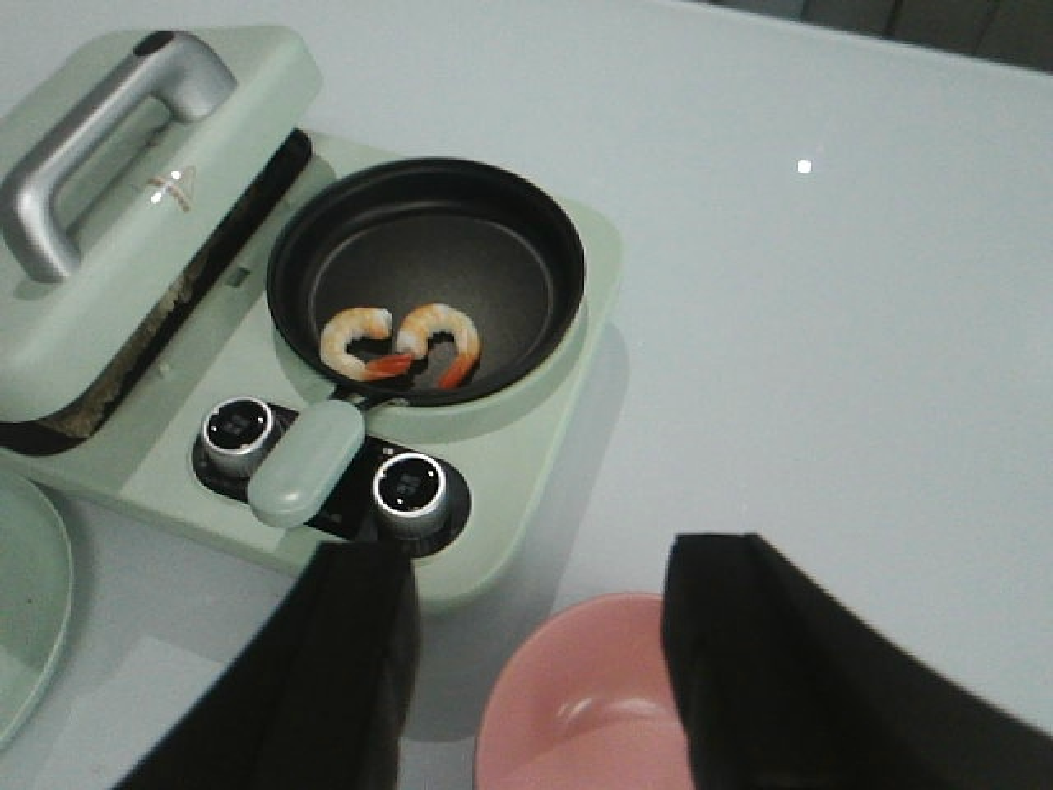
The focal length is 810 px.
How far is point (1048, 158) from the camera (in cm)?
59.9
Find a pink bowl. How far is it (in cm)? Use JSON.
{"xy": [579, 715], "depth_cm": 35.4}
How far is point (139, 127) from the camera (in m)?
0.41
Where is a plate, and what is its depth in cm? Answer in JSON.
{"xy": [35, 542], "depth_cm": 40.7}
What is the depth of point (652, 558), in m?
0.41
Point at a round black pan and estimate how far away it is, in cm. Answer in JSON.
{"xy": [407, 234], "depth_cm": 46.7}
